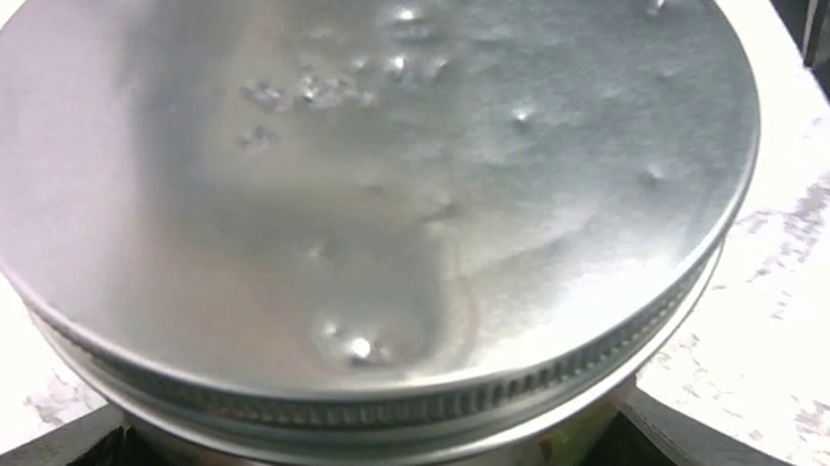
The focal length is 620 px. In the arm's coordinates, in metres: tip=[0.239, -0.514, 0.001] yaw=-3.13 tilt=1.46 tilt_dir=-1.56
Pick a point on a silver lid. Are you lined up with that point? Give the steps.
Silver lid: pixel (356, 149)
Where the gripper would land, going straight down: (391, 370)
Offset right in the picture ≈ 0.001 m
Offset up in the picture ≈ -0.021 m, ignoring height (the point only appears above the landing spot because of the viewpoint)
Picture right, in the arm's axes = (cos(yaw), sin(yaw)) = (cos(-3.13), sin(-3.13)) = (-1.000, -0.012)
Picture up, in the arm's axes = (-sin(yaw), cos(yaw)) = (0.012, -1.000)
Move = offset right × picture right + offset up × picture up = 0.001 × (-1.000, -0.012) + (-0.021) × (0.012, -1.000) = (-0.001, 0.021) m
Target = tip + move = (0.239, -0.514) + (-0.001, 0.021) = (0.238, -0.493) m
Distance to move = √((-0.001)² + 0.021²) = 0.021 m
Lined up (within 0.02 m)? 0.021 ≥ 0.02, so no
